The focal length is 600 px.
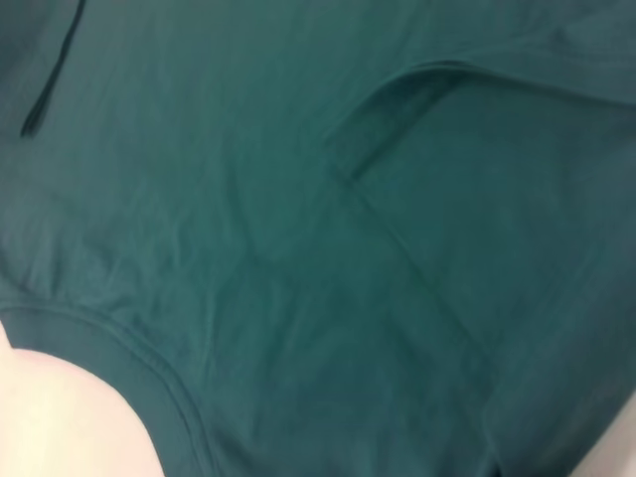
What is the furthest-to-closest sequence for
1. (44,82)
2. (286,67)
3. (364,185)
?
(44,82) → (286,67) → (364,185)

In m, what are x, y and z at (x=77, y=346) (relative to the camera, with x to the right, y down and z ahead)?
(-0.128, 0.055, 0.314)

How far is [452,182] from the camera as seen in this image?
0.746 ft

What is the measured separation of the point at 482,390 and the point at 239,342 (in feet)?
0.348

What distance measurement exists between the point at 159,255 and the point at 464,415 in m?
0.166

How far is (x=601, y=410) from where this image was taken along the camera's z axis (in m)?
0.187

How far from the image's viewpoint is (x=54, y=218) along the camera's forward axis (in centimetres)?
34.5

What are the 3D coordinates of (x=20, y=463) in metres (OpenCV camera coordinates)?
(-0.159, 0.117, 0.318)

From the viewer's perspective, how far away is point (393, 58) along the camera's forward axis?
10.03 inches

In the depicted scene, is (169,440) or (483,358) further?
(169,440)

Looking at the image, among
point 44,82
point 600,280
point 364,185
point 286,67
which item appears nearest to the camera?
point 600,280

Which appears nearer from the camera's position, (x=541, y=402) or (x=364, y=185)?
(x=541, y=402)

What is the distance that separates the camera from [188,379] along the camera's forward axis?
10.68 inches

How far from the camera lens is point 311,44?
0.916ft

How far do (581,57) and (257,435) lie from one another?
188 mm

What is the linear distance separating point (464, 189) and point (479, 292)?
0.129 feet

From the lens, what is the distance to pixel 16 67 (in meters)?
0.394

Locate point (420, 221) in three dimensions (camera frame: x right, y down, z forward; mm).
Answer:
(37, -8, 230)

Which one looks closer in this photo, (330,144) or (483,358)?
(483,358)

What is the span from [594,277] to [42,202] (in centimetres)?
29.9

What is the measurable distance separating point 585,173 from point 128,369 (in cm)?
21.9

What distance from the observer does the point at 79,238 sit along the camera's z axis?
33.1 cm

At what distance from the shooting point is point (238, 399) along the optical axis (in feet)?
0.836
